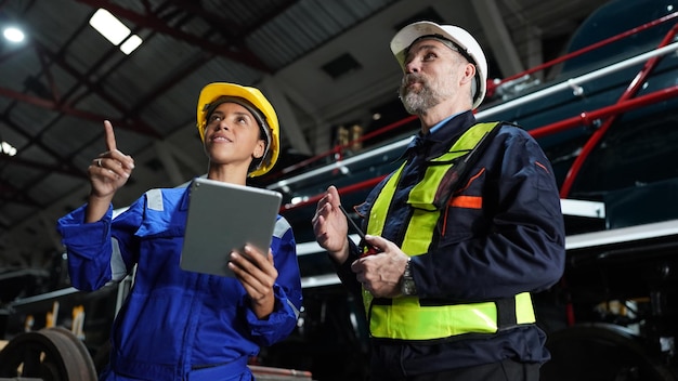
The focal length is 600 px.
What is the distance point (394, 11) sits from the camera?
394 inches

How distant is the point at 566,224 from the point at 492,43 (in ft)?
22.0

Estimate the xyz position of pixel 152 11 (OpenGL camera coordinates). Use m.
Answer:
(-3.69, 3.54, -11.77)

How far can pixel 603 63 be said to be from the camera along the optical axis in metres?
3.55

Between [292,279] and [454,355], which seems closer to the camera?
[454,355]

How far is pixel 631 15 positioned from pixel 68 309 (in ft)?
17.9

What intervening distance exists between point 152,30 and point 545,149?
1061 cm

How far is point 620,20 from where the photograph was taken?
145 inches

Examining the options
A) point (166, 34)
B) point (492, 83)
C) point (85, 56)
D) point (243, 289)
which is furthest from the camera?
point (85, 56)

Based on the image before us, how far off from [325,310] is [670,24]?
3.79m

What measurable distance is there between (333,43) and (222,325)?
32.8 ft

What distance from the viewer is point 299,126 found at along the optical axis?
1315 centimetres

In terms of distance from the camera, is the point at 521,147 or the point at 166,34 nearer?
the point at 521,147

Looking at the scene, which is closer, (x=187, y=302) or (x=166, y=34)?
(x=187, y=302)

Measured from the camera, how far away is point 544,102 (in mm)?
3629

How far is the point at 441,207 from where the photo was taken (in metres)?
1.66

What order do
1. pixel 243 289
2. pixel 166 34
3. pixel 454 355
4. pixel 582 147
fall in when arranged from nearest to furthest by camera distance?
1. pixel 454 355
2. pixel 243 289
3. pixel 582 147
4. pixel 166 34

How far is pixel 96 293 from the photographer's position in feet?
17.7

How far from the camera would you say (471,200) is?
1.66m

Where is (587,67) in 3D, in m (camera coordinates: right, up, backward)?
(1.53, 0.76, -3.66)

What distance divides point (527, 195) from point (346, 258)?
69 cm

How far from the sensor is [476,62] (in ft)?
6.77

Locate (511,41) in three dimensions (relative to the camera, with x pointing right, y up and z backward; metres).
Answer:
(2.72, 2.35, -9.38)
